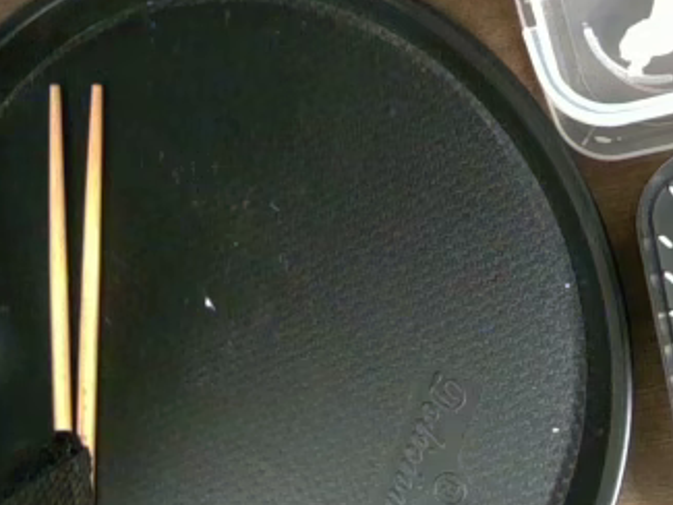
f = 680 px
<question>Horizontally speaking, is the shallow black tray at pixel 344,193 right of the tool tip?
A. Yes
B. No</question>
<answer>B.</answer>
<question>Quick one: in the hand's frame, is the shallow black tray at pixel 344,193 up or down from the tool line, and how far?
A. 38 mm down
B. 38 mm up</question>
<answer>A.</answer>
